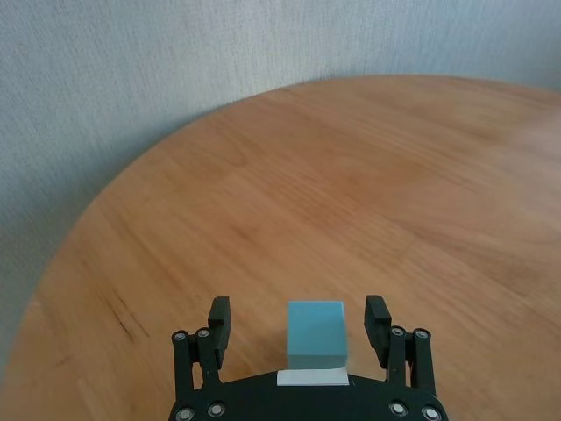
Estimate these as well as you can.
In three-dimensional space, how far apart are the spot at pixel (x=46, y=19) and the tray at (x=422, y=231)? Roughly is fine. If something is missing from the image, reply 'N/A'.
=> N/A
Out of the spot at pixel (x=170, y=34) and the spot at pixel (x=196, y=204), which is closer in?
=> I'd say the spot at pixel (x=196, y=204).
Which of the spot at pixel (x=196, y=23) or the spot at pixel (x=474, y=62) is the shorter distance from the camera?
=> It looks like the spot at pixel (x=196, y=23) is nearer.
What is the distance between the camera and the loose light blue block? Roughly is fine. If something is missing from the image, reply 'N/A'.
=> 7 inches, roughly.
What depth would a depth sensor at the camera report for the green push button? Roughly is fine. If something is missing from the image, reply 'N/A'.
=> N/A
